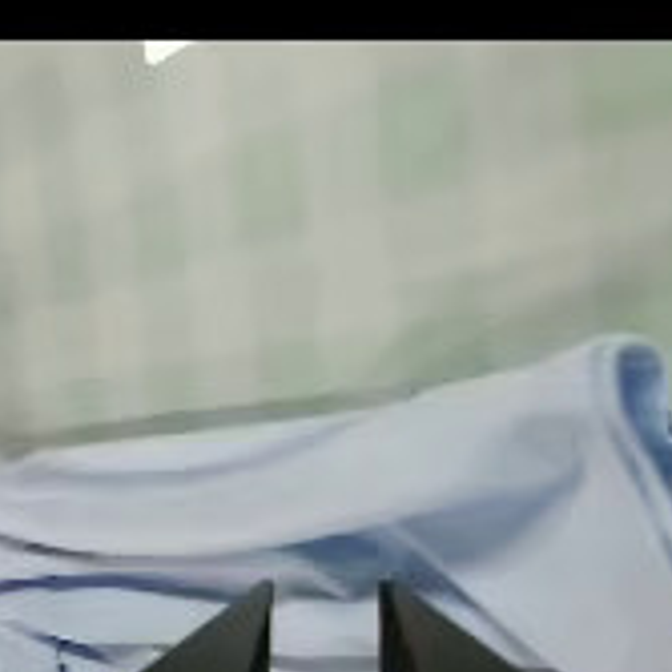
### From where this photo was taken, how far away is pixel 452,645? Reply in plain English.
The photo places pixel 452,645 at a depth of 15.3 centimetres.

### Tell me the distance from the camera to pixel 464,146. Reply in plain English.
Looking through the camera, pixel 464,146 is about 31.5 centimetres away.

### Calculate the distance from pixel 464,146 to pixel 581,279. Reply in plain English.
Between pixel 464,146 and pixel 581,279, the distance is 6.1 centimetres.

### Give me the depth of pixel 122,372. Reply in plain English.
The photo places pixel 122,372 at a depth of 46.3 centimetres.

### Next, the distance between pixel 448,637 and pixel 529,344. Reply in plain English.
A straight line from pixel 448,637 to pixel 529,344 would be 16.2 centimetres long.

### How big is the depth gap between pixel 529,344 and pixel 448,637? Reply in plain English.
Along the optical axis, pixel 529,344 is offset behind pixel 448,637 by 14.8 centimetres.

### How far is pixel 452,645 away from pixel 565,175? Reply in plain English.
Pixel 452,645 and pixel 565,175 are 17.9 centimetres apart.

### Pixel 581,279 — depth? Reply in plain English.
The depth of pixel 581,279 is 29.0 centimetres.

